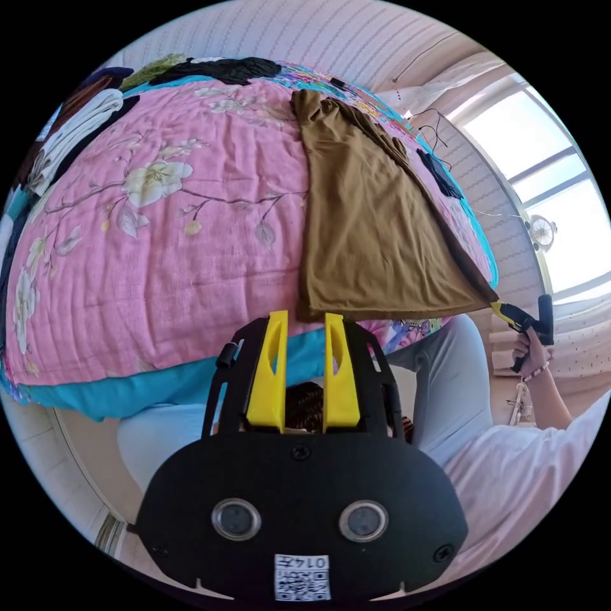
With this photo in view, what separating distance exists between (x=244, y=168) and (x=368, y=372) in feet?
0.85

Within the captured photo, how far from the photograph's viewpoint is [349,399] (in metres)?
0.07

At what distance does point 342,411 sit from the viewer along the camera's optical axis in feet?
0.21

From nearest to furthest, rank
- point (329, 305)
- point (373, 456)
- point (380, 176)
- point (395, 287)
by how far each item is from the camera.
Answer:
point (373, 456), point (329, 305), point (395, 287), point (380, 176)

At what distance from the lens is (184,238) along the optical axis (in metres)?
0.14

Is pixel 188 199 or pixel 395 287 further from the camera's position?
pixel 395 287

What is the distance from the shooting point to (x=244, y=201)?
0.563 feet

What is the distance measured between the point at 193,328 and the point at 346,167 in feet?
1.09

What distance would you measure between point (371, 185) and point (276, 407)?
356mm

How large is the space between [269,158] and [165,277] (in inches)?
8.45

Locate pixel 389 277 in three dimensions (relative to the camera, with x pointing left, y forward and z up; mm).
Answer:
(-116, 237, 50)

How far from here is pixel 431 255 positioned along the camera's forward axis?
0.30 m

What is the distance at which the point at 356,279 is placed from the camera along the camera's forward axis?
21.2 cm

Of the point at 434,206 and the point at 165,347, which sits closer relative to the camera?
the point at 165,347

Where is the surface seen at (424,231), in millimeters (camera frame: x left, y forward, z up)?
(-241, 304, 167)

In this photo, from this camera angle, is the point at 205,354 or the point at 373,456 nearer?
the point at 373,456

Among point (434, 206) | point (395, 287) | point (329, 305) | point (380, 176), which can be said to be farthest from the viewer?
point (434, 206)

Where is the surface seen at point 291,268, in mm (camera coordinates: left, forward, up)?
(17, 184, 45)

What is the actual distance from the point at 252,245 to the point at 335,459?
7.04 inches

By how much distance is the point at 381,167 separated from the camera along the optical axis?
29.6 cm

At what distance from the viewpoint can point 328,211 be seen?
21.1 cm

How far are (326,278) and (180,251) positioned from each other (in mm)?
155

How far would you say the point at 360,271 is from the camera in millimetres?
215
